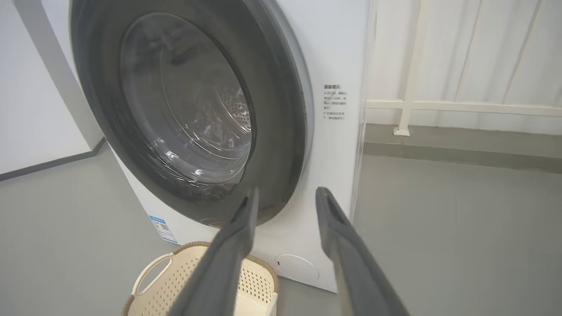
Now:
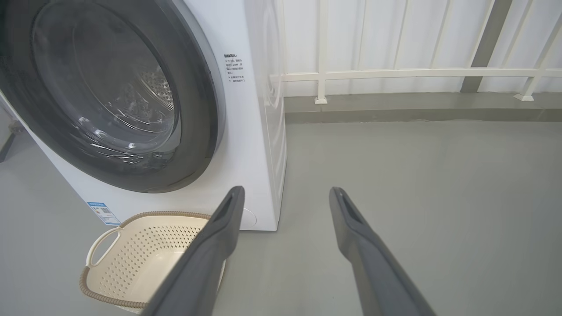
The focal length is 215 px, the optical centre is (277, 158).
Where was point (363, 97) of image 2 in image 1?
[454, 132]
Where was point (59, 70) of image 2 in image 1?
[143, 87]
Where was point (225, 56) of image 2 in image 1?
[325, 87]
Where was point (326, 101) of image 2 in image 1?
[408, 132]
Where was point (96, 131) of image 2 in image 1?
[168, 153]
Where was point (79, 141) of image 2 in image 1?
[154, 162]
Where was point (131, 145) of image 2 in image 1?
[197, 172]
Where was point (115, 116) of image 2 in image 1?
[191, 138]
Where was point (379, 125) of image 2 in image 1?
[477, 170]
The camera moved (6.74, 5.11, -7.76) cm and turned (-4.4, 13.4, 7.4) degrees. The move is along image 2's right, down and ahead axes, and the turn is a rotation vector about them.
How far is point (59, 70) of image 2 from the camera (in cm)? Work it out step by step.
Match in image 1: (143, 87)
Lens distortion: too large to triangulate
Depth: about 41.2 cm
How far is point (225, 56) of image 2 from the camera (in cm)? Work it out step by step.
Match in image 1: (325, 87)
Lens distortion: small
Corrected for the turn = (325, 87) rotated by (4.4, -13.4, -7.4) degrees = (264, 67)
Disparity in x = 264 - 225 = 39 px
Pixels from centre = 264 - 277 = -13 px
Depth = (focal length * move right - pixels from centre * move ahead) / disparity = (215 * 6.74 - (-13) * (-7.76)) / 39 = (1449.1 - 100.88) / 39 = 1348.22 / 39 = 34.6 cm
